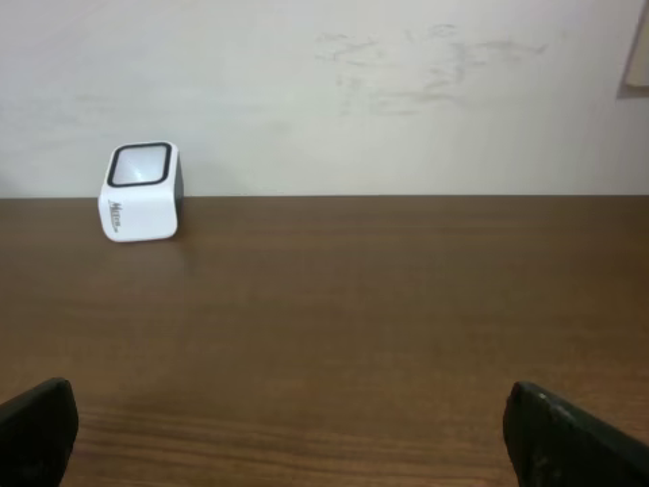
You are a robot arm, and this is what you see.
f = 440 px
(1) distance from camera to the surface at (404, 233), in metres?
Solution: 0.531 m
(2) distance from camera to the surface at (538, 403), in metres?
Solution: 0.086 m
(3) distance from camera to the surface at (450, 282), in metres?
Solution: 0.441 m
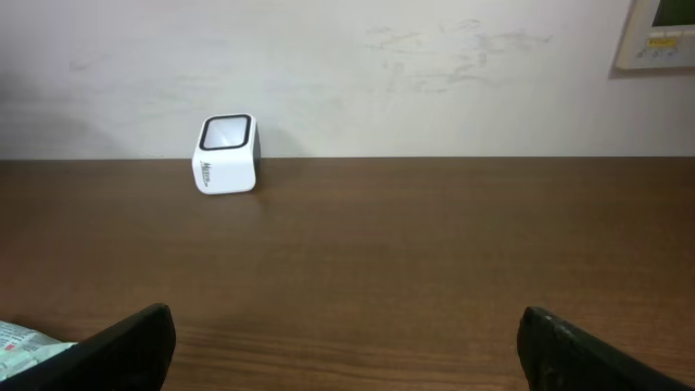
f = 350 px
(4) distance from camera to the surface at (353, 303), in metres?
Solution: 0.330 m
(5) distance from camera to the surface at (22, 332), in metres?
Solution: 0.287 m
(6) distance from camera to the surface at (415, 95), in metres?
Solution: 0.568 m
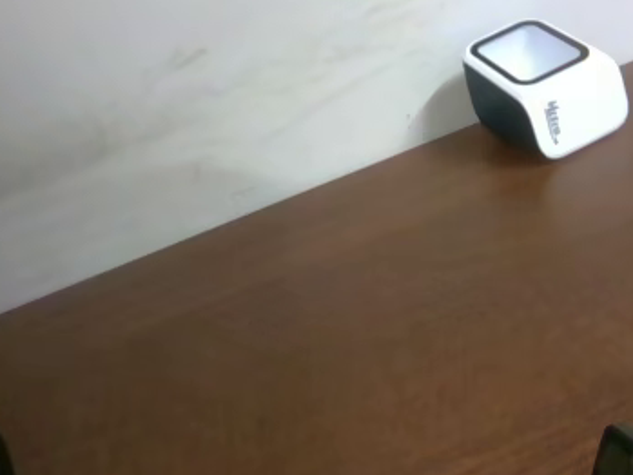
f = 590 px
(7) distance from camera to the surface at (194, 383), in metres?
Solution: 0.417 m
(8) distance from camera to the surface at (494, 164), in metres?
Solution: 0.538 m
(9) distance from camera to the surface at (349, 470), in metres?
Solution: 0.304 m
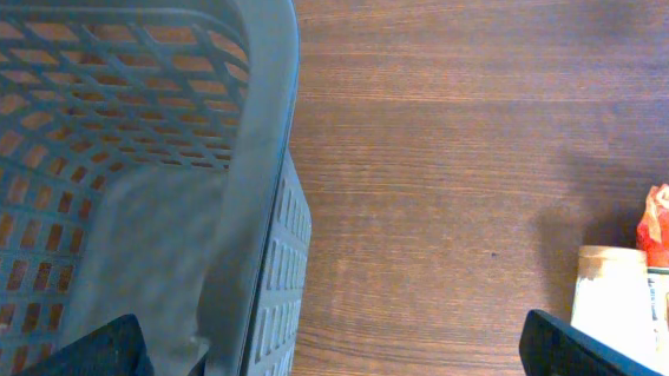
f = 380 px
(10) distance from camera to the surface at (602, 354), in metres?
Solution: 0.071 m
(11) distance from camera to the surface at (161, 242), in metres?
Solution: 0.405 m
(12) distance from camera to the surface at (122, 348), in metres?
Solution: 0.085 m
